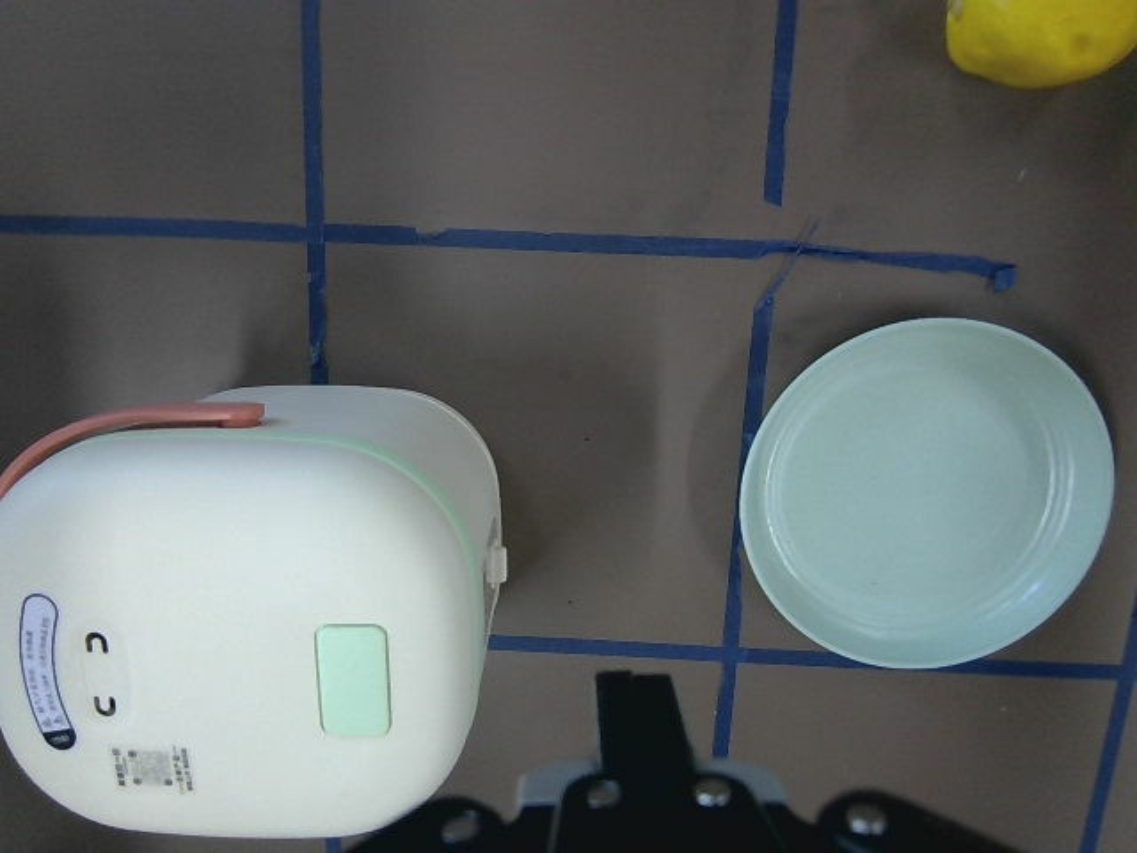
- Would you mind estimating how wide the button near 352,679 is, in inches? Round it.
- 1 inch.
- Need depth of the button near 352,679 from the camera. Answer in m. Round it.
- 0.30 meters.
